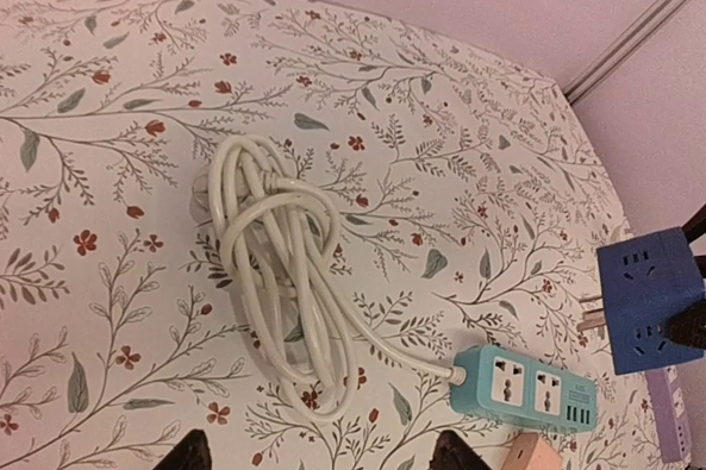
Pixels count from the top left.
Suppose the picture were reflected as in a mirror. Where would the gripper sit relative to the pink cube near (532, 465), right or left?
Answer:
right
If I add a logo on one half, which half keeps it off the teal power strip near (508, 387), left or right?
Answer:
left
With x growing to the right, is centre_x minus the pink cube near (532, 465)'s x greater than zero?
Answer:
no
